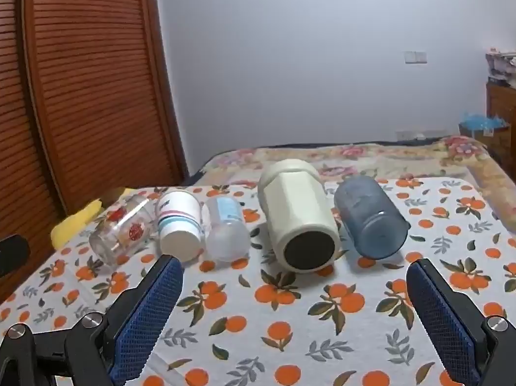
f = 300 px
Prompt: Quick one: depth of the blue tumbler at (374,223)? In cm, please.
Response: 30.6

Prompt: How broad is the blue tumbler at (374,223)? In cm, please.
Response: 6.0

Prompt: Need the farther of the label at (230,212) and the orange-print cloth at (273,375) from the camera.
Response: label

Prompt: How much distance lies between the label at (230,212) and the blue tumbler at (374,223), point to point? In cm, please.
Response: 17.3

